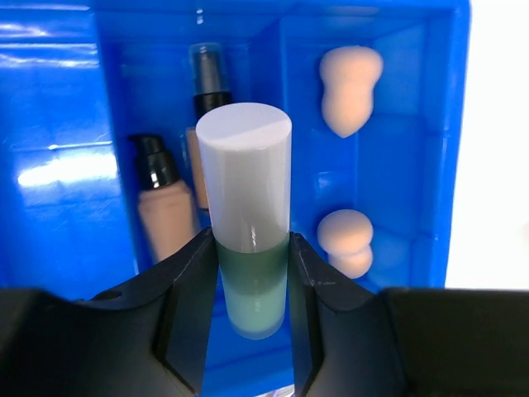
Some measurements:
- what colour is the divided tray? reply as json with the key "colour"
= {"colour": "blue"}
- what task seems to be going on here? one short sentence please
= the gripper seems to be moving a bottle into or out of a tray of cosmetics.
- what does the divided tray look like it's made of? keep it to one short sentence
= it looks like it's made of shiny plastic.
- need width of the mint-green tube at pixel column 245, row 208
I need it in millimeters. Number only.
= 28
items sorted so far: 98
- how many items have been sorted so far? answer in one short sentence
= 98 items have been sorted so far.
